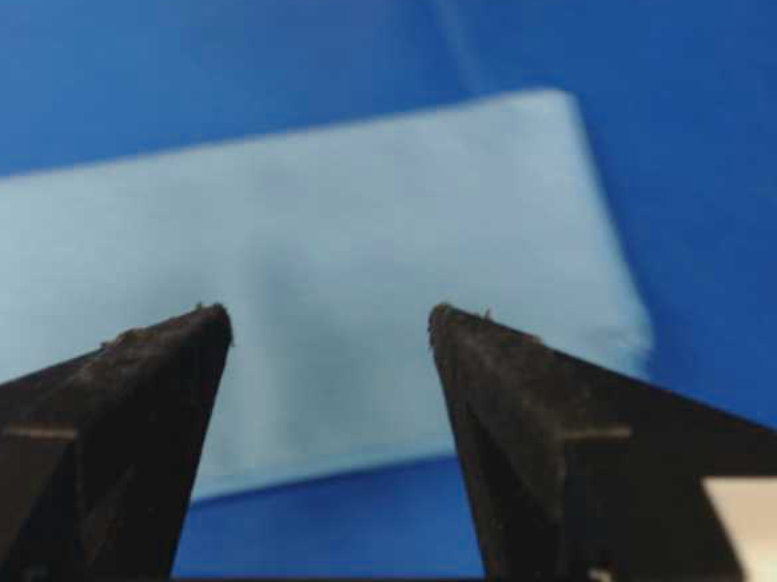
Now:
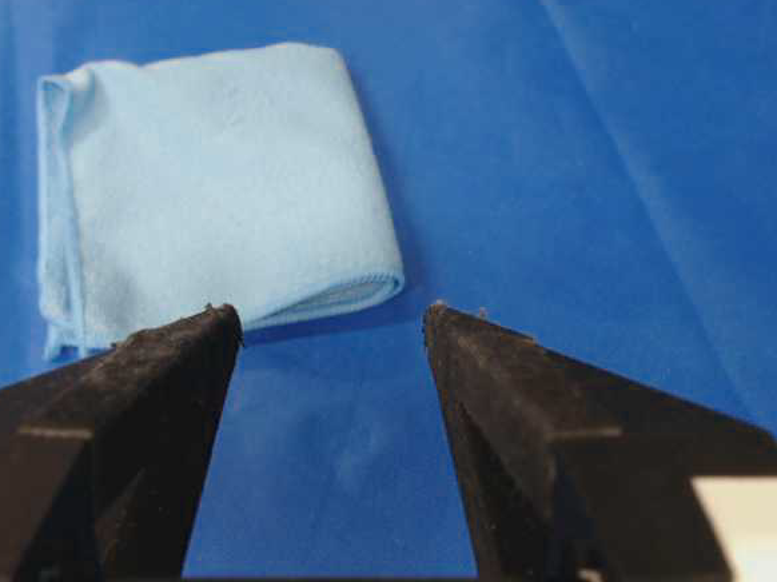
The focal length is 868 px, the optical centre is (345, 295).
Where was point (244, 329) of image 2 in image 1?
hidden
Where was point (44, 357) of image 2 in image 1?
out of view
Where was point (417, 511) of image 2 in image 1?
out of view
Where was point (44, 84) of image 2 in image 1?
out of view
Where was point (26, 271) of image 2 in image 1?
out of view
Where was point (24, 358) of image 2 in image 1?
out of view
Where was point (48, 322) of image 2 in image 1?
out of view
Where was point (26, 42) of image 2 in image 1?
out of view
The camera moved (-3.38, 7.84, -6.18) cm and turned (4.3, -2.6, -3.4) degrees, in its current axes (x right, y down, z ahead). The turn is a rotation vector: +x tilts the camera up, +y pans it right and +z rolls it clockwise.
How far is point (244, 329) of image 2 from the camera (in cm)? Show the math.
Match in image 1: hidden, so can't triangulate
Depth by eye ≈ 34.9 cm
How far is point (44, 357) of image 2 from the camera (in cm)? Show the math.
Match in image 1: out of view, so can't triangulate
Depth by eye ≈ 34.9 cm
